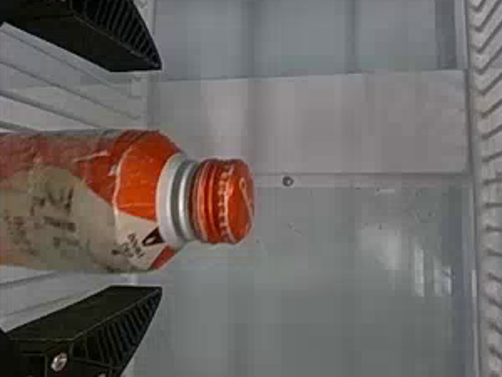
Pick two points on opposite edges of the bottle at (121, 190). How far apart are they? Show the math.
Actual size ≈ 5.9 cm
Edge pixels: (121, 129), (121, 272)
Apparent size = 272 − 129 = 143 px
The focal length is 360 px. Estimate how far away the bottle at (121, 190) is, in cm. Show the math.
Depth = focal length × actual size / apparent size = 360 × 5.9 / 143 = 14.9 cm
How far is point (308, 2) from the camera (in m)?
0.337
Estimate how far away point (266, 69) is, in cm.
33.4
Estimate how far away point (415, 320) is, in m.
0.288
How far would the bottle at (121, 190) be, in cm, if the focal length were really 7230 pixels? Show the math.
Depth = focal length × actual size / apparent size = 7230 × 5.9 / 143 = 298.3 cm
